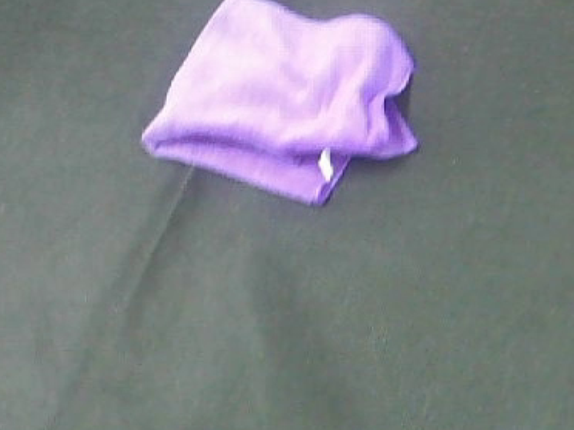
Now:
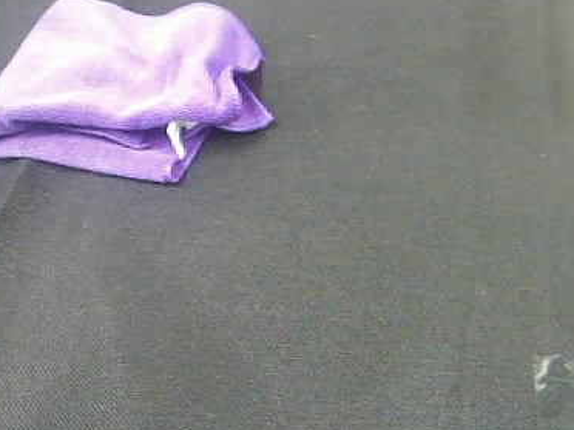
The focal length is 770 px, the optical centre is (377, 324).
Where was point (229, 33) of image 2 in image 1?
[384, 53]
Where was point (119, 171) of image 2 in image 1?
[274, 188]
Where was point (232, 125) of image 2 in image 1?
[378, 154]
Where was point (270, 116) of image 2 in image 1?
[415, 141]
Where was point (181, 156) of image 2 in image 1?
[329, 178]
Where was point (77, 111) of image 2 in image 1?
[242, 132]
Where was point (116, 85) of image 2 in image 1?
[277, 105]
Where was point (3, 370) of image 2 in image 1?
[169, 371]
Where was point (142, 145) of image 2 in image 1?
[295, 163]
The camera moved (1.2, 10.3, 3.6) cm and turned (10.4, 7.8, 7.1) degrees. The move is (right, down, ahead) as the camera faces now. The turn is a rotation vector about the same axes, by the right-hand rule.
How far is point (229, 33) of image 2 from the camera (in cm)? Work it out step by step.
Match in image 1: (384, 53)
Lens distortion: small
With the camera's turn undone = (384, 53) rotated by (-10.4, -7.8, -7.1) degrees = (257, 208)
Shift in y = 208 - 33 = 175 px
Pixels from centre = 208 - 324 = -116 px
Depth = (focal length * move down - pixels from centre * move ahead) / shift = (770 * 10.3 - (-116) * 3.6) / 175 = (7931 - (-417.6)) / 175 = 8348.6 / 175 = 47.7 cm
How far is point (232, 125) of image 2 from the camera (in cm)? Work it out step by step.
Match in image 1: (378, 154)
Lens distortion: small
With the camera's turn undone = (378, 154) rotated by (-10.4, -7.8, -7.1) degrees = (261, 303)
Shift in y = 303 - 125 = 178 px
Pixels from centre = 303 - 324 = -21 px
Depth = (focal length * move down - pixels from centre * move ahead) / shift = (770 * 10.3 - (-21) * 3.6) / 178 = (7931 - (-75.6)) / 178 = 8006.6 / 178 = 45.0 cm
